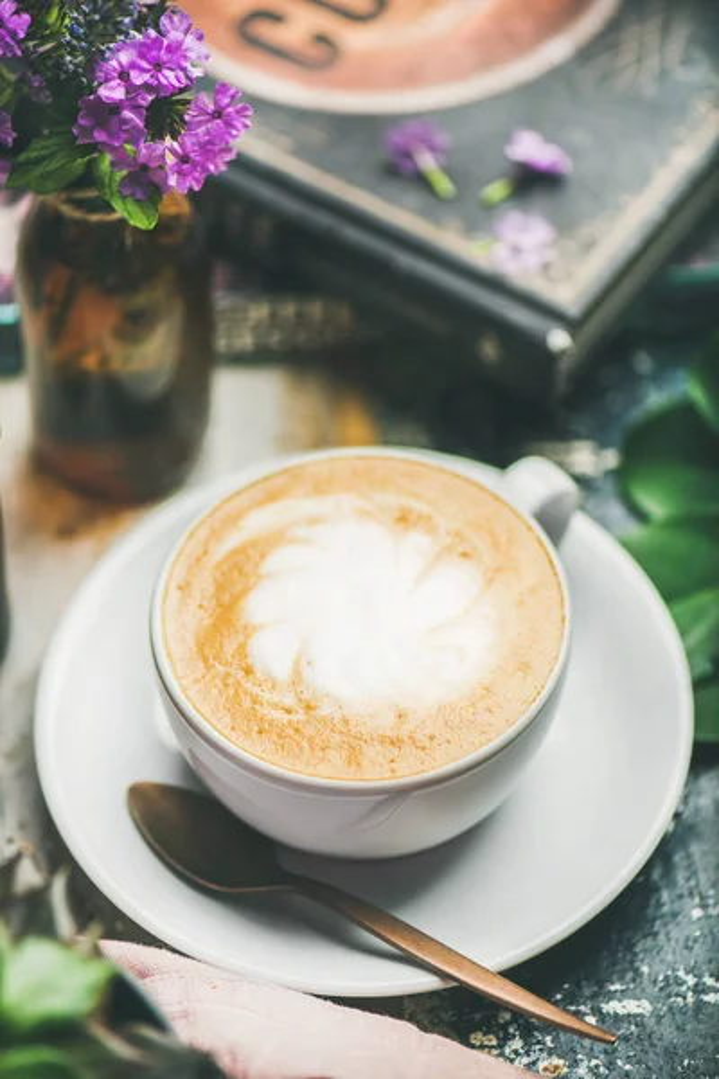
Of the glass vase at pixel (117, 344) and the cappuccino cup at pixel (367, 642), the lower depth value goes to the cappuccino cup.
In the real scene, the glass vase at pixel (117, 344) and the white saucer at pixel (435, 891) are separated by 17.3 centimetres, point to point.
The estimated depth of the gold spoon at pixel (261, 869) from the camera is 48.8 centimetres.
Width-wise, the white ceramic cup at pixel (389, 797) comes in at 10.2 centimetres.
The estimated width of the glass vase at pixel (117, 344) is 5.0 centimetres.
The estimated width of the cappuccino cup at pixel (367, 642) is 9.8 centimetres.
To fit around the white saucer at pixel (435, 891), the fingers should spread 15.5 centimetres.
